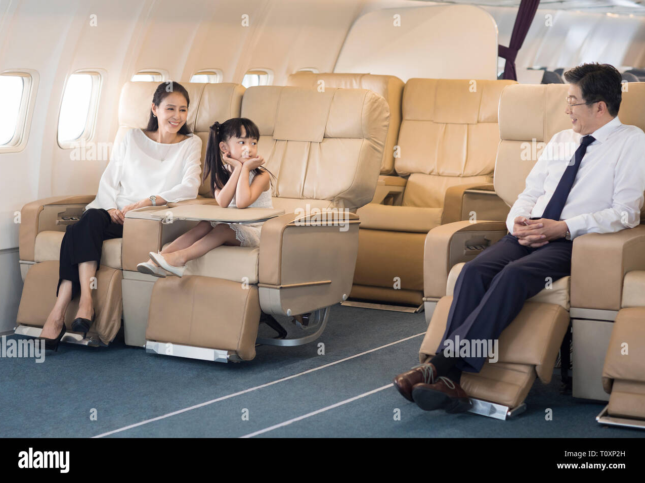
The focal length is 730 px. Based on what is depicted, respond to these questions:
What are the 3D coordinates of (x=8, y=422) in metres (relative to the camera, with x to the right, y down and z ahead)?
(-1.34, 0.78, 3.14)

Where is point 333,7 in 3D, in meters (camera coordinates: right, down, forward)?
(0.11, -2.33, 7.30)

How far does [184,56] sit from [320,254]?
276cm

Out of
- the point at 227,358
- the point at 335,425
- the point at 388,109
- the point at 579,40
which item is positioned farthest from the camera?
the point at 579,40

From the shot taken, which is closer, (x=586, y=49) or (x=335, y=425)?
(x=335, y=425)

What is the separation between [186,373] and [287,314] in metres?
0.62

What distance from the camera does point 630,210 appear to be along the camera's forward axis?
338 centimetres

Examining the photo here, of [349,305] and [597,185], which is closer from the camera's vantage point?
[597,185]

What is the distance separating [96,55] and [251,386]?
9.20 feet

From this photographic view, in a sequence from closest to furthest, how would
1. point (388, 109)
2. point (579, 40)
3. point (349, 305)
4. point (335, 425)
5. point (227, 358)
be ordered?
point (335, 425) → point (227, 358) → point (388, 109) → point (349, 305) → point (579, 40)

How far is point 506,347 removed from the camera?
3141mm

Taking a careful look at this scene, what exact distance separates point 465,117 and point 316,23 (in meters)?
2.12

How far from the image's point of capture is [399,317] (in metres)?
4.95

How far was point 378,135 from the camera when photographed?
4371 millimetres

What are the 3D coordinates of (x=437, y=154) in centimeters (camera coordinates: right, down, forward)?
(93, -71, 597)

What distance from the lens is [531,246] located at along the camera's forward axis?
3.54m

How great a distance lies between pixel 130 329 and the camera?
13.8 feet

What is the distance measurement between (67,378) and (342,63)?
16.1ft

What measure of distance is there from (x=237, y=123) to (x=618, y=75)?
78.7 inches

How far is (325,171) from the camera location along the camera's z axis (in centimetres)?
442

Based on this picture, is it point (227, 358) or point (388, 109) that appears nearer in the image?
point (227, 358)

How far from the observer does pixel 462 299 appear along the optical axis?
10.6 ft

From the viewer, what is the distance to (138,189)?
4.57 meters
